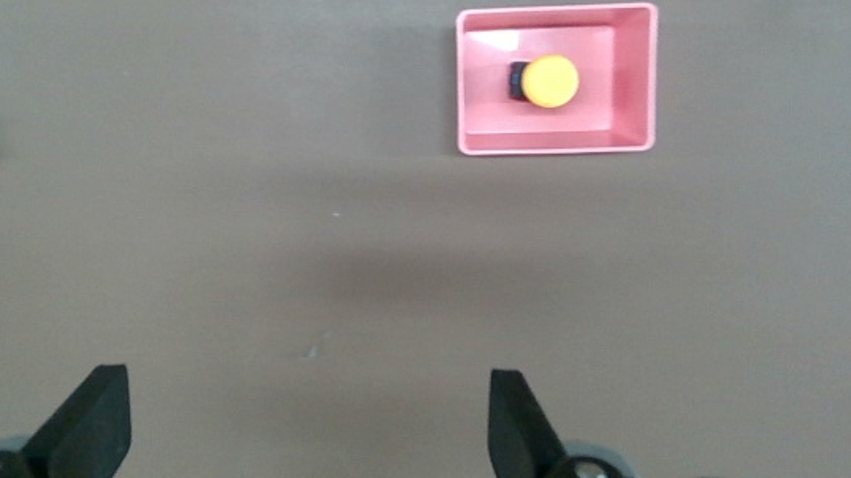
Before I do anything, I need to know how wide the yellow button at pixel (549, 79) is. 4.2 centimeters
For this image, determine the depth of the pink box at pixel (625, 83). 49.8 centimeters
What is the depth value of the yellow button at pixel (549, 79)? 44.8 centimeters
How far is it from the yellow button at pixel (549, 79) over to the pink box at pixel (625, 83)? 9.3 centimeters
